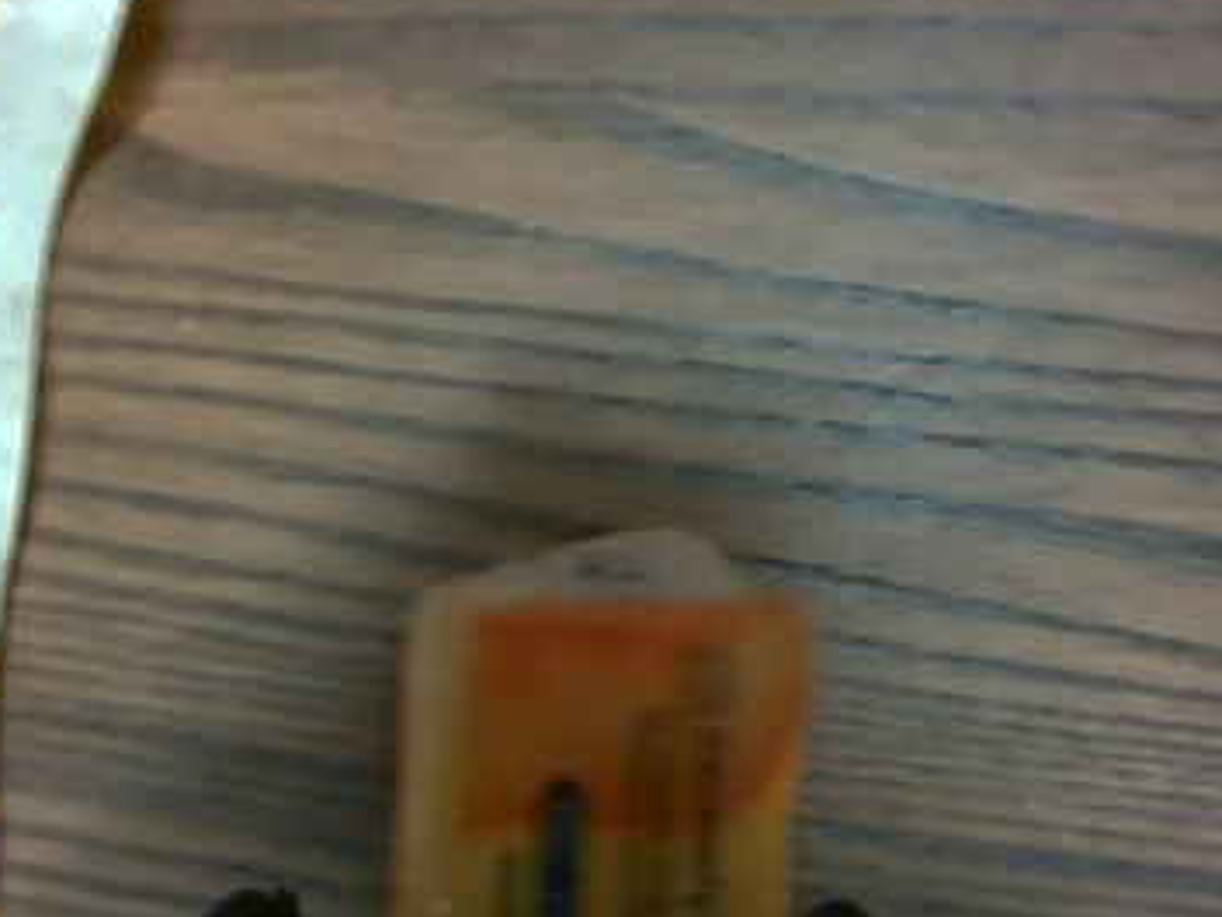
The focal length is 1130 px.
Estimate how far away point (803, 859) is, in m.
0.118
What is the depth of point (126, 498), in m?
0.123
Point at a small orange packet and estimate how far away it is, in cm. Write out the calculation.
Pixel: (605, 842)
Endpoints: (394, 851), (789, 851)
Apparent size = 789 - 394 = 395 px
Real size ≈ 2.8 cm
Distance = focal length * real size / apparent size = 1130 * 2.8 / 395 = 8.0 cm
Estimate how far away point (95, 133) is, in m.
0.124
